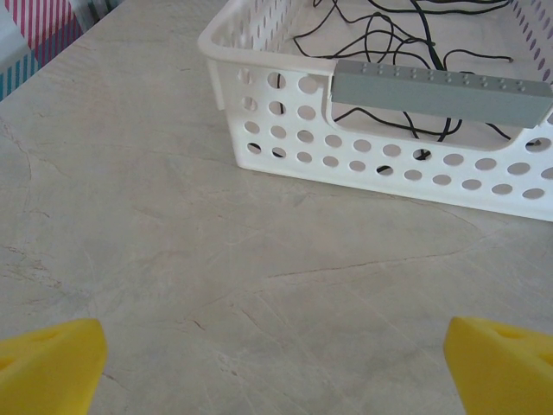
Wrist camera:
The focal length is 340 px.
How far does the camera sit from the spot at pixel (313, 111)? Give it in inches.
6.5 inches.
how much deeper in the frame is the spot at pixel (89, 52) than the spot at pixel (28, 324)
Give it in inches.
6.5 inches.
depth from camera for the spot at pixel (198, 125)
Give it in inches.
9.7 inches.
Not the pixel distance, the real one: how far is the spot at pixel (28, 324) from the spot at pixel (313, 111)? Give it in inches.
6.6 inches.
Estimate the distance between the camera and the spot at pixel (351, 388). Give it in inches.
5.4 inches.
If you measured from the camera, would the spot at pixel (425, 60) or the spot at pixel (349, 64) be closer?
The spot at pixel (349, 64).
